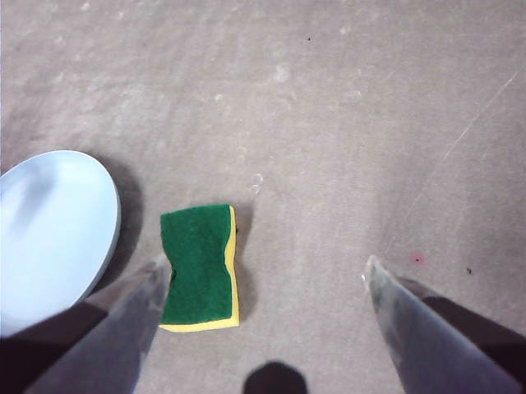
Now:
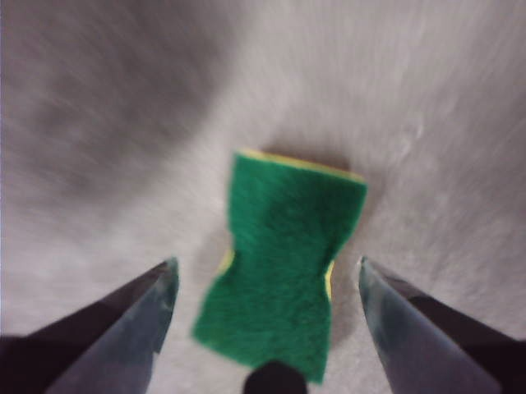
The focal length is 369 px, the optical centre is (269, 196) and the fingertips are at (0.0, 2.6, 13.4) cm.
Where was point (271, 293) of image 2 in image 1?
[193, 276]
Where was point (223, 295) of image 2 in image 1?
[170, 289]
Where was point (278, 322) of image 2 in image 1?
[199, 289]
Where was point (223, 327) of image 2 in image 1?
[171, 305]
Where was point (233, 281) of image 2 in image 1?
[174, 280]
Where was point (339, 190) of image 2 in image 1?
[216, 212]
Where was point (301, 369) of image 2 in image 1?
[217, 311]
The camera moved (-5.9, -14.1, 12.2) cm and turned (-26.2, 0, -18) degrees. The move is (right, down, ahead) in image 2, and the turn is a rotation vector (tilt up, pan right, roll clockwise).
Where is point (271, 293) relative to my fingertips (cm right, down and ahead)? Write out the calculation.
Same point in image 1: (193, 276)
Lens distortion: small
Corrected for the turn = (193, 276) rotated by (26.2, 0, 18) degrees = (197, 79)
Shift in y = 79 - 293 = -214 px
Pixels from centre = 79 - 196 = -117 px
Depth = (focal length × move down - pixels from centre × move ahead) / shift = (369 × (-14.1) - (-117) × 12.2) / (-214) = (-5202.9 - (-1427.4)) / (-214) = -3775.5 / (-214) = 17.6 cm
Right of the camera = (x - centre x) × depth / focal length = (271 - 269) × 17.6 / 369 = 0.1 cm
Down from the camera = (y - centre y) × depth / focal length = (293 - 196) × 17.6 / 369 = 4.6 cm
From the fingertips = (right, down, depth) - fingertips = (0.1, 4.6, 17.6) - (0.0, 2.6, 13.4) = (0.1, 2.0, 4.2) cm
Between the fingers? no
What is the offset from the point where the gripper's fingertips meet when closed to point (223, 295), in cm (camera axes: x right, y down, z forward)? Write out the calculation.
Same point in image 1: (170, 289)
Lens distortion: small
Corrected for the turn = (170, 289) rotated by (26.2, 0, 18) degrees = (172, 84)
Shift in y = 84 - 295 = -211 px
Pixels from centre = 84 - 196 = -112 px
Depth = (focal length × move down - pixels from centre × move ahead) / shift = (369 × (-14.1) - (-112) × 12.2) / (-211) = (-5202.9 - (-1366.4)) / (-211) = -3836.5 / (-211) = 18.2 cm
Right of the camera = (x - centre x) × depth / focal length = (223 - 269) × 18.2 / 369 = -2.3 cm
Down from the camera = (y - centre y) × depth / focal length = (295 - 196) × 18.2 / 369 = 4.9 cm
From the fingertips = (right, down, depth) - fingertips = (-2.3, 4.9, 18.2) - (0.0, 2.6, 13.4) = (-2.3, 2.3, 4.8) cm
Between the fingers? no
